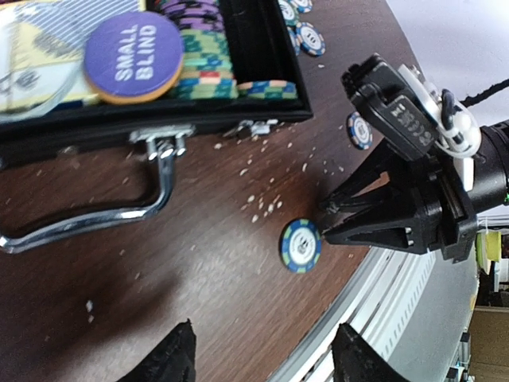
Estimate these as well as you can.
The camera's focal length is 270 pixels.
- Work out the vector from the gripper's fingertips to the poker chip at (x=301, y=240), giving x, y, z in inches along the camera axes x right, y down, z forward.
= (1.1, -0.8, 4.1)
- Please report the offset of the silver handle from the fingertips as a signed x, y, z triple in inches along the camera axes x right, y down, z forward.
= (-1.9, -3.0, 1.1)
